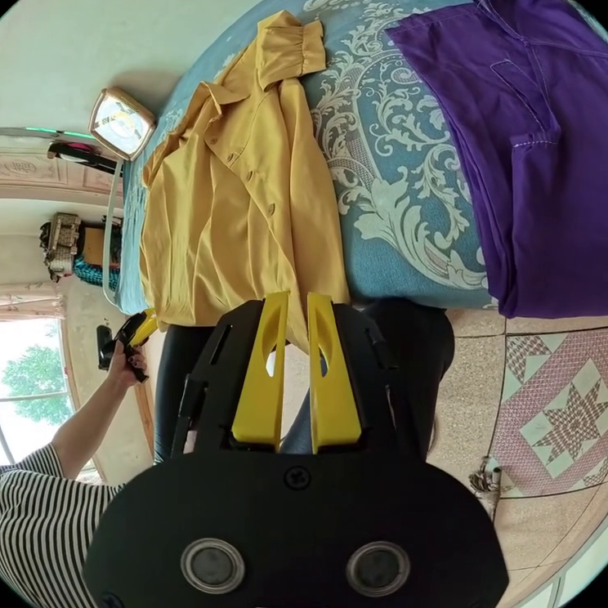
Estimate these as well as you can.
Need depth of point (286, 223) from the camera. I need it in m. 0.273 meters.
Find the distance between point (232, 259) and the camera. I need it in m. 0.353 meters.
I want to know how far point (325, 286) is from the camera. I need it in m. 0.264 meters.
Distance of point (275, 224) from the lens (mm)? 276 millimeters.
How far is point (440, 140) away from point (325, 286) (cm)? 21.3 centimeters.
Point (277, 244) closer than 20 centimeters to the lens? No.
